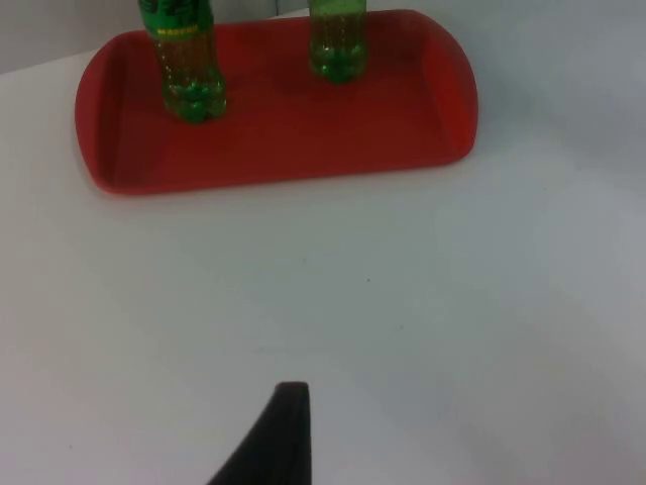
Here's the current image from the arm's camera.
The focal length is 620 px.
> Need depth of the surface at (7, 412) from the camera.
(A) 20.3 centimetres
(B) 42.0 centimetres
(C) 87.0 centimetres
B
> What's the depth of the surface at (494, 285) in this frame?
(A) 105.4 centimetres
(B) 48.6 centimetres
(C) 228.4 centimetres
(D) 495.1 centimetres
B
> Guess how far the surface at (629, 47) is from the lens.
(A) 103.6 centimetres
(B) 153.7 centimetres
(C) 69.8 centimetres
C
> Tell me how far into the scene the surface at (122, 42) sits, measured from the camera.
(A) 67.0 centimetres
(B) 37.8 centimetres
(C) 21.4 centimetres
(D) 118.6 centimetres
A
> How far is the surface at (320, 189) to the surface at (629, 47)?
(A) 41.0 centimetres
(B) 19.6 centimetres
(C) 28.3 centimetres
A
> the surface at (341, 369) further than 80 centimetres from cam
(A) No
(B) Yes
A
